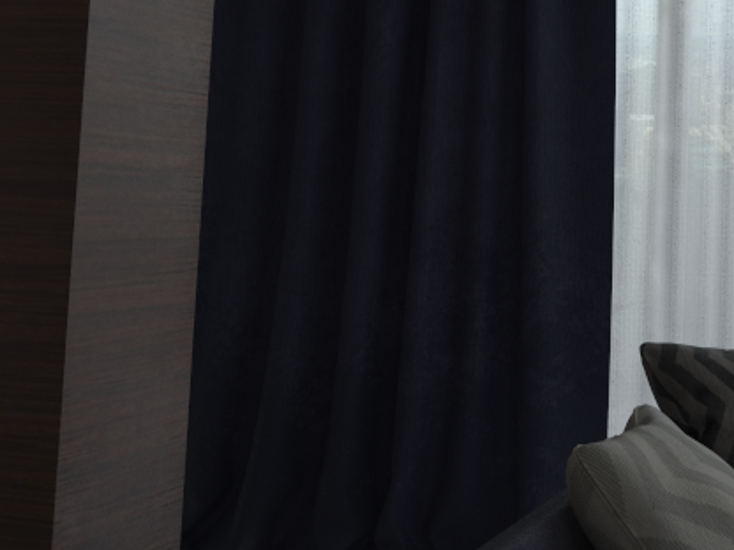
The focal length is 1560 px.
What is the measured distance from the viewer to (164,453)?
3095 mm

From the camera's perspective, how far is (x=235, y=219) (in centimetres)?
440

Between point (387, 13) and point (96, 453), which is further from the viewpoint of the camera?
point (387, 13)

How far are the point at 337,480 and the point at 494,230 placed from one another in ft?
2.55

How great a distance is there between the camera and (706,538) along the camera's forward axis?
2.07 metres

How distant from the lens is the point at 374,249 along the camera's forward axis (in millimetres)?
4253

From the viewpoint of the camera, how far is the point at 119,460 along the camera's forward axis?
9.64ft

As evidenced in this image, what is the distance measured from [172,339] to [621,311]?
1.46 metres

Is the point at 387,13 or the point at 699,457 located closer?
the point at 699,457

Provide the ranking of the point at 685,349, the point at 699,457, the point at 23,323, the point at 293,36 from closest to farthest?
the point at 699,457 → the point at 23,323 → the point at 685,349 → the point at 293,36

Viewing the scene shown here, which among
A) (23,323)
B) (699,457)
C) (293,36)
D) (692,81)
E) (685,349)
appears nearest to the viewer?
(699,457)

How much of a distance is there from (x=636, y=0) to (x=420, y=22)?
61 cm

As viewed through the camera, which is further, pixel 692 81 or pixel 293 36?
pixel 293 36

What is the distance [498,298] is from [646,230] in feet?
1.43

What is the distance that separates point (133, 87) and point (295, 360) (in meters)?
1.60

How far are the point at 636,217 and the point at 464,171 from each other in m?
0.47

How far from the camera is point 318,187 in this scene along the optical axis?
432 centimetres

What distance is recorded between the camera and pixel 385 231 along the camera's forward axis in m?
4.28

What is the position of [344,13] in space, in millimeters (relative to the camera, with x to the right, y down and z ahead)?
(-65, -726, 4326)

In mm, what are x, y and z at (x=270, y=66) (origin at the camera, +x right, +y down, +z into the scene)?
(-269, -582, 4375)

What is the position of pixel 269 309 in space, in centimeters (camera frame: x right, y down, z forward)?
(-27, 9, 444)

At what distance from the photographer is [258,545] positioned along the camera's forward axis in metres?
4.43

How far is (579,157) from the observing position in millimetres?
4084
